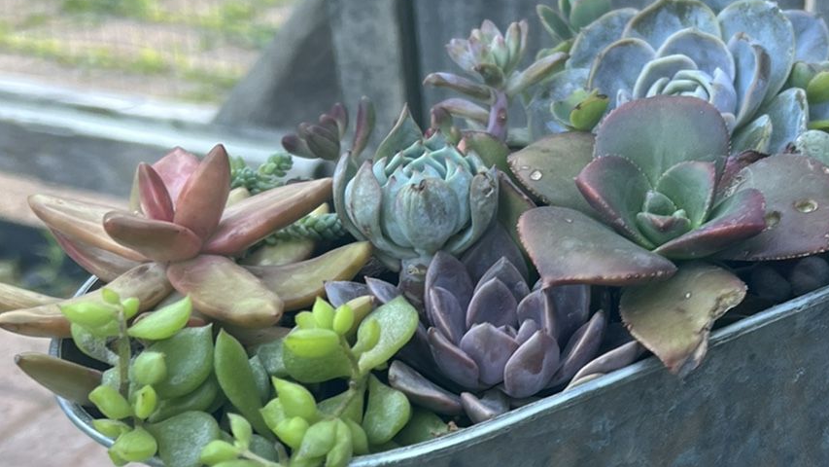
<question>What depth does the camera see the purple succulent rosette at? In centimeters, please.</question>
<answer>65.0 centimeters.</answer>
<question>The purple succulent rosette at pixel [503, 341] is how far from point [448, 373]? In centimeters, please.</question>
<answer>2.2 centimeters.</answer>
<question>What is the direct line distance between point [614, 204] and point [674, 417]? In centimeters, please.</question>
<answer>7.2 centimeters.</answer>
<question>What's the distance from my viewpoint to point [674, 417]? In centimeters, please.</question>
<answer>67.8 centimeters.</answer>
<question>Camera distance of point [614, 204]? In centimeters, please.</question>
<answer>66.6 centimeters.</answer>
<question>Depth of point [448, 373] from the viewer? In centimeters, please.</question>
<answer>65.9 centimeters.</answer>
